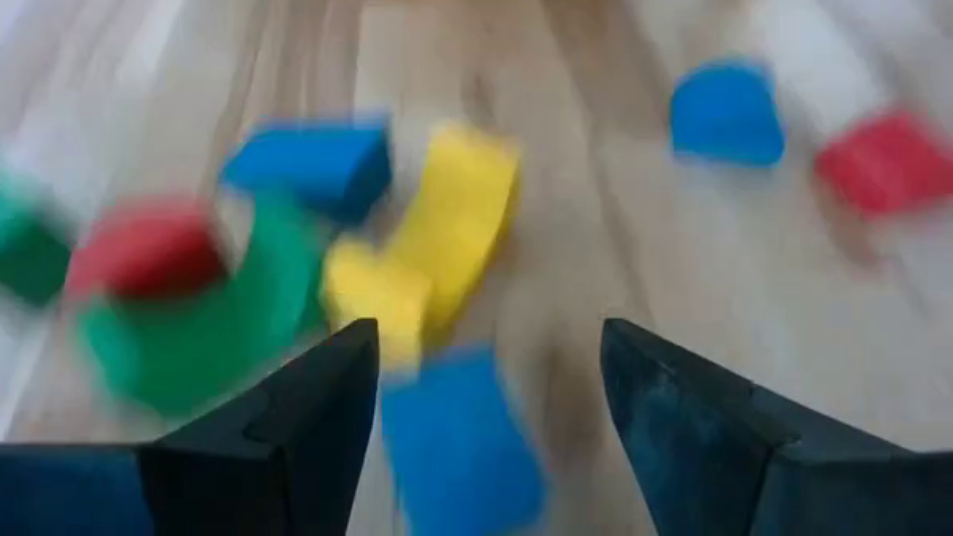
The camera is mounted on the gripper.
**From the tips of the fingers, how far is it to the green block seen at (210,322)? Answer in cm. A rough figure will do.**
8 cm

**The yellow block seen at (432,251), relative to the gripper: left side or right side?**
Left

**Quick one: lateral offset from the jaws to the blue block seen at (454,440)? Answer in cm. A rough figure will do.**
Left: 1 cm

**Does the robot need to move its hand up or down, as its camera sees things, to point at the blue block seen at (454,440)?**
Down

